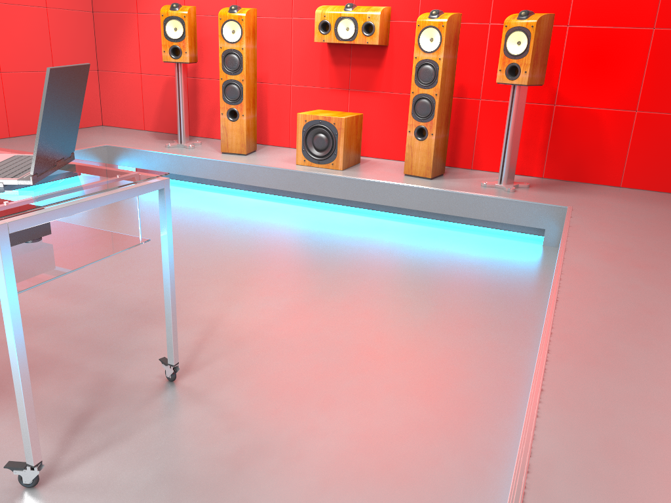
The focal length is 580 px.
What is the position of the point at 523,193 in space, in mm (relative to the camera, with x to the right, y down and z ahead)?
(1168, -359, 3601)

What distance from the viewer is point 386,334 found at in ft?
7.46

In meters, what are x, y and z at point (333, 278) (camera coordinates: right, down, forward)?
(-0.01, 0.13, 2.80)

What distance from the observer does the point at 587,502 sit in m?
1.11

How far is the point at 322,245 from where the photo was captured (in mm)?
3261

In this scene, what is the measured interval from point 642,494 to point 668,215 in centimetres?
256

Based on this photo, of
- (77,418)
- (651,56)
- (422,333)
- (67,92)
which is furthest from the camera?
(651,56)

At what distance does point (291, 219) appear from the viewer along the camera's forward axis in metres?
3.73

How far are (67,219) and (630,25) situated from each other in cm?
366

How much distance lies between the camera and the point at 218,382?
1899 millimetres

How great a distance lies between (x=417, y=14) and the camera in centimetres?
410

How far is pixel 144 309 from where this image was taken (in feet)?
7.82

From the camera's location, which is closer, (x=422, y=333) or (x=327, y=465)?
(x=327, y=465)

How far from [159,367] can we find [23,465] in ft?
1.97

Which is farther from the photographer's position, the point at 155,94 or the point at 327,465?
the point at 155,94

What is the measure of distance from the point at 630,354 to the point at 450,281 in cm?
120

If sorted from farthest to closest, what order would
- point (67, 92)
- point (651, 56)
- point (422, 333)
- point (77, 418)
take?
point (651, 56) > point (422, 333) > point (77, 418) > point (67, 92)

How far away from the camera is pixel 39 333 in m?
2.16

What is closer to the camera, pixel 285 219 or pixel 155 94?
pixel 285 219

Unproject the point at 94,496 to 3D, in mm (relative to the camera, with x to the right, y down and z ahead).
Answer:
(-583, 592, 1402)

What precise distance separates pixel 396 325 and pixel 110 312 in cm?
115

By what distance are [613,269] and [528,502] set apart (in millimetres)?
1525

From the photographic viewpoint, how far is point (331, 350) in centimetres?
213
